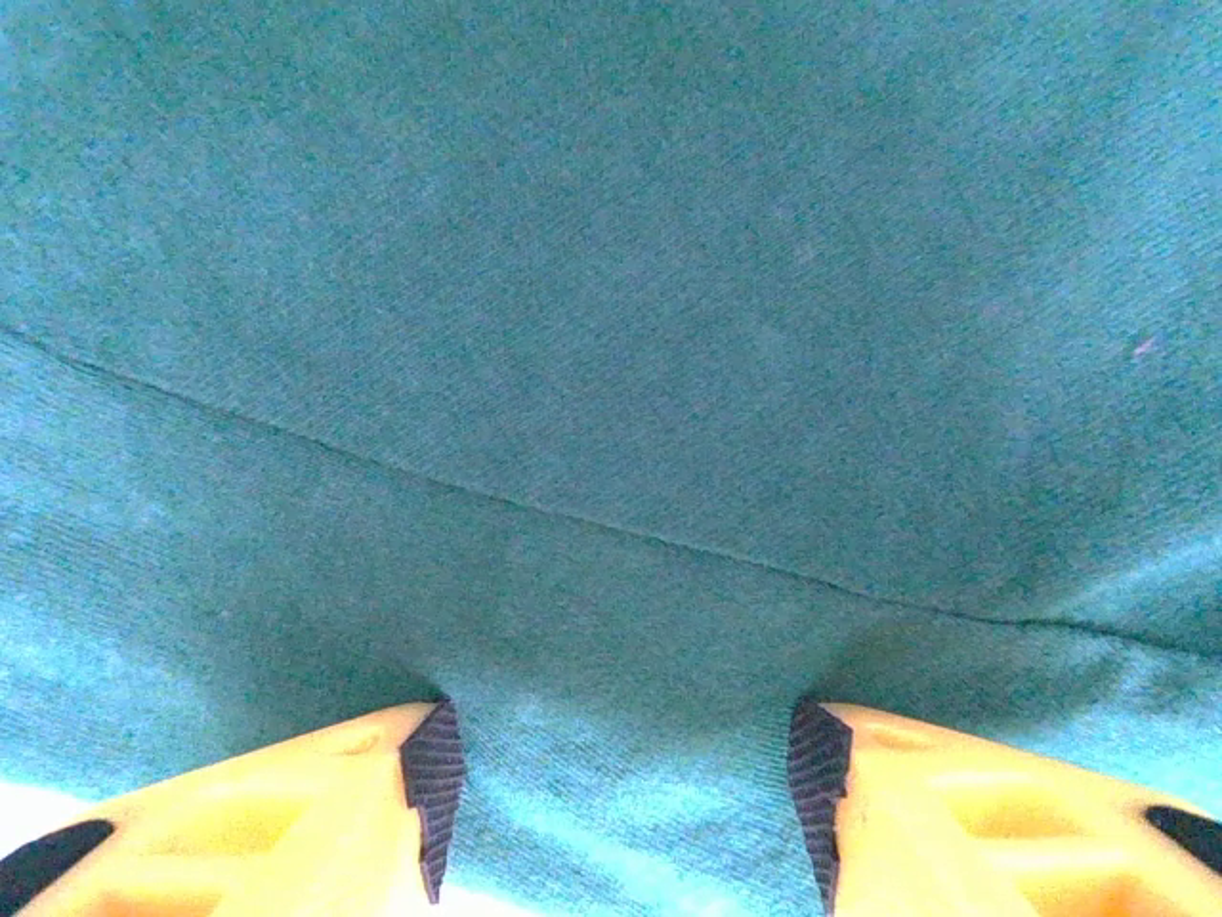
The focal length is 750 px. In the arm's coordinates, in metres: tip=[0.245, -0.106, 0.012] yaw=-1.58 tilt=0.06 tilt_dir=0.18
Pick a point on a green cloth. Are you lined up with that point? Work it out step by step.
Green cloth: pixel (625, 377)
Spot straight below the gripper: (624, 736)
Error right in the image ≈ 0.001 m
Error up in the image ≈ 0.048 m
Image right, in the arm's axes = (cos(yaw), sin(yaw)) = (cos(-1.58), sin(-1.58)) = (-0.009, -1.000)
Image up, in the arm's axes = (-sin(yaw), cos(yaw)) = (1.000, -0.009)
Move = error right × image right + error up × image up = 0.001 × (-0.009, -1.000) + 0.048 × (1.000, -0.009) = (0.048, -0.001) m
New position = tip + move = (0.245, -0.106) + (0.048, -0.001) = (0.293, -0.107) m
Distance to move = √(0.048² + (-0.001)²) = 0.048 m
Lined up (within 0.02 m)? 0.048 ≥ 0.02, so no
